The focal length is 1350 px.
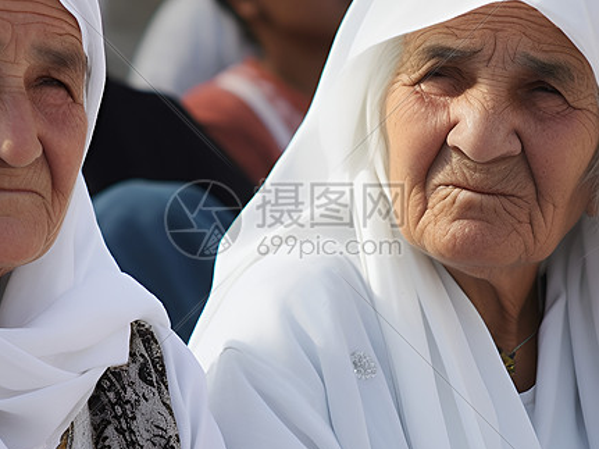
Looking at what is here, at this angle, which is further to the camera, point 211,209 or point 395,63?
point 211,209

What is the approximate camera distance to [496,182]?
97.3 inches

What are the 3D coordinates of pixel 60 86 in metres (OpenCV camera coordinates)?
(-0.37, -0.21, 2.09)

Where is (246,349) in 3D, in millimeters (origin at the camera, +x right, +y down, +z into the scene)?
(-94, 222, 2402)

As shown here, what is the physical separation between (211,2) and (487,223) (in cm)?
346

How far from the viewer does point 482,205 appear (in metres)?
2.47

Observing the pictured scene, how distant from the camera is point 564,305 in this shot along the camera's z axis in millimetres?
2739

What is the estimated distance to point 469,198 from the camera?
8.08 ft

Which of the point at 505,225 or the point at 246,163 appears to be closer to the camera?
the point at 505,225

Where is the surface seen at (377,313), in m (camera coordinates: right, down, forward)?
(0.14, 0.16, 2.51)

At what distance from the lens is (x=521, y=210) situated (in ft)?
8.18

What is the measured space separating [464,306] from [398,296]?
0.15m

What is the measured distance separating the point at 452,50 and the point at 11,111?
2.91 feet

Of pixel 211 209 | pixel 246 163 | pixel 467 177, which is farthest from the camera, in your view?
pixel 246 163

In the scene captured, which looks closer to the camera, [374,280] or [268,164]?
[374,280]

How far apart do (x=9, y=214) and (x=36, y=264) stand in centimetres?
14

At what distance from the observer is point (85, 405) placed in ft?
7.05

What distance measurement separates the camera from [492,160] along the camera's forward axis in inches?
97.0

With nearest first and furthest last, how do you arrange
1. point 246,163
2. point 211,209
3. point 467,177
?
point 467,177 < point 211,209 < point 246,163

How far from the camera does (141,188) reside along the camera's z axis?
3.42m

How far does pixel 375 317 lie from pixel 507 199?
327mm

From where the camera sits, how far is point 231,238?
2.72 metres

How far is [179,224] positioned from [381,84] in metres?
0.89
